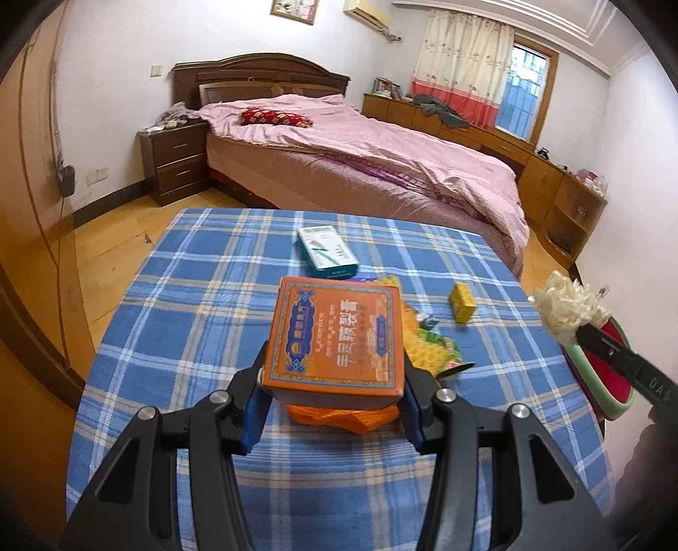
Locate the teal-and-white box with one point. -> (326, 252)
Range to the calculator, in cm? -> This image doesn't seem to have a calculator in it.
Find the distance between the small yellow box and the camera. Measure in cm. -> around 26.5 cm
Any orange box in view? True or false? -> true
